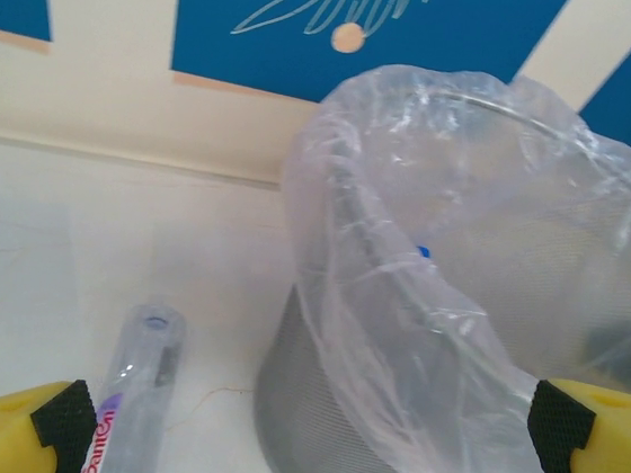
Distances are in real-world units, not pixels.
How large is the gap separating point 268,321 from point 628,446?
42.1cm

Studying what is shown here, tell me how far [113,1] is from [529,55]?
482 millimetres

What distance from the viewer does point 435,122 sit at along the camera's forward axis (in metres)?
0.327

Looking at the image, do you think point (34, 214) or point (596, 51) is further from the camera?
point (596, 51)

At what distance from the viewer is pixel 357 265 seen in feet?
0.594

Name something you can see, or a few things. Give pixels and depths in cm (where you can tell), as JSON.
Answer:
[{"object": "clear bottle", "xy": [126, 413]}, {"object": "bin", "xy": [391, 442], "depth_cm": 20.4}]

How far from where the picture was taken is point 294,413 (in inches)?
13.23

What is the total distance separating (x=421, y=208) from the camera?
37.5cm

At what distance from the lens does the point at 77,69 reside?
0.491 meters

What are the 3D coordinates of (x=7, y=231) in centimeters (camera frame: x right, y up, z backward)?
(-31.6, 0.5, -44.1)

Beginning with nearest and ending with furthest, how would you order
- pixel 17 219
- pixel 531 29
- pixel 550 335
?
pixel 550 335 → pixel 17 219 → pixel 531 29

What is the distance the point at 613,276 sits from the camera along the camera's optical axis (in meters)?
0.330

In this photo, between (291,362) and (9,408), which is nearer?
(9,408)

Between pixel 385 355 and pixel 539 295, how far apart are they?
0.249 meters

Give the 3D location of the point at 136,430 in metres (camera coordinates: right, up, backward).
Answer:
(-0.132, -0.143, -0.320)

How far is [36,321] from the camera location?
1.281 ft

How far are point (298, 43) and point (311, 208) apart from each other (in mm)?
358

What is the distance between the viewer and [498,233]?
38.2cm
